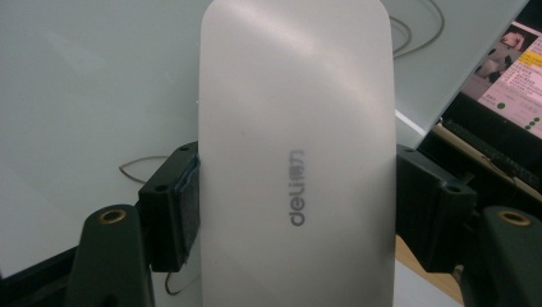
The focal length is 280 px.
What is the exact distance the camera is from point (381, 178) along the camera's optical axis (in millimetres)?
86

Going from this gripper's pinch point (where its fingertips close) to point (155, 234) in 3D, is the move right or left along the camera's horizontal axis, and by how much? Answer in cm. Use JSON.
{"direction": "left", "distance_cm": 3.9}

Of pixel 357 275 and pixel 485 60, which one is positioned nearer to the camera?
pixel 357 275

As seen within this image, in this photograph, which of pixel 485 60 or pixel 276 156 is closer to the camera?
pixel 276 156

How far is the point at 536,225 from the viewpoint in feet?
0.204

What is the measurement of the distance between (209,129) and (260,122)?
0.016 meters

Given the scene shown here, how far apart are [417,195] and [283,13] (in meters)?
0.068

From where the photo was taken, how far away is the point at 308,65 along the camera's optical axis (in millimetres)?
86

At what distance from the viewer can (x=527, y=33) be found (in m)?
1.149

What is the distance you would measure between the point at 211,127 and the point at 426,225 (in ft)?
0.224

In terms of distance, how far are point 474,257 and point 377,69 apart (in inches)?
2.24

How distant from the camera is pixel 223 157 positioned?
0.087 meters

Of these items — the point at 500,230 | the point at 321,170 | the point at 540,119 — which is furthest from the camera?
the point at 540,119

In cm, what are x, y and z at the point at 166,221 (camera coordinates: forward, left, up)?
(7.1, 2.6, -1.8)

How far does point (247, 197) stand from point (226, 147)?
0.017 m

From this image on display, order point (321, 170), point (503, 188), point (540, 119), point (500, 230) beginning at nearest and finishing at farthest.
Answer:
point (500, 230), point (321, 170), point (503, 188), point (540, 119)

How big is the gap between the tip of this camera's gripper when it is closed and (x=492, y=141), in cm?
152.0

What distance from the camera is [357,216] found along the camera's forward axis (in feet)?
0.282

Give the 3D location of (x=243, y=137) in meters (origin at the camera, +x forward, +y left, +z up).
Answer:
(0.086, 0.008, 0.005)

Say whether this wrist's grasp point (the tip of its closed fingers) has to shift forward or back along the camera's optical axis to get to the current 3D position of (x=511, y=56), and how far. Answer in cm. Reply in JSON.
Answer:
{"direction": "forward", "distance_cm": 106.1}

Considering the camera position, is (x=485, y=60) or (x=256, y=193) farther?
(x=485, y=60)

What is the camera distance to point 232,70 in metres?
0.086

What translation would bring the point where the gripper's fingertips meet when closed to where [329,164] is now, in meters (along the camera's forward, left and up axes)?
(-0.027, -0.009, 0.003)

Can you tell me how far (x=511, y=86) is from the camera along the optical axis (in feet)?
3.883

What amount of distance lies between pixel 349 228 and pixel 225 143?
0.047 meters

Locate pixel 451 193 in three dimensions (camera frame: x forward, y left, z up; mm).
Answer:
(69, -45, -10)

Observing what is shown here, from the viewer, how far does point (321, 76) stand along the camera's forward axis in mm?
85
